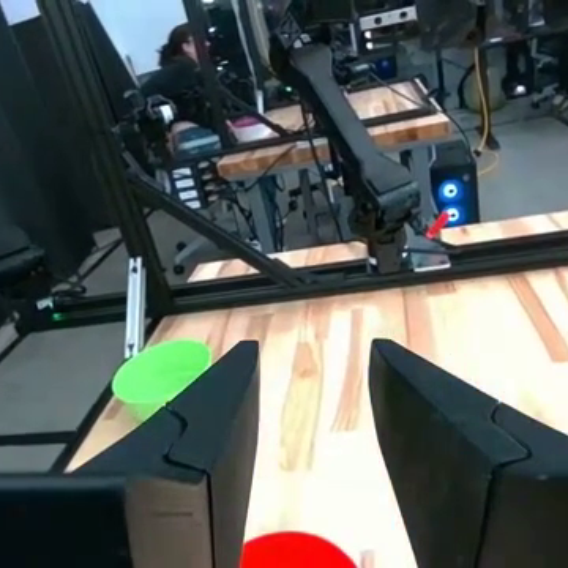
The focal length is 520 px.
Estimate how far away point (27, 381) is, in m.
2.715
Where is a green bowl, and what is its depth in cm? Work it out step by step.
Location: (163, 369)
Endpoints: (123, 401), (198, 341)
Span in pixels = sqrt((198 - 123)^2 + (401 - 341)^2) = 96 px
True span: about 11.4 cm
Depth = focal length * true span / span in pixels = 520 * 11.4 / 96 = 61.8 cm
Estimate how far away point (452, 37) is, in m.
0.384
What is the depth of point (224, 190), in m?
2.032
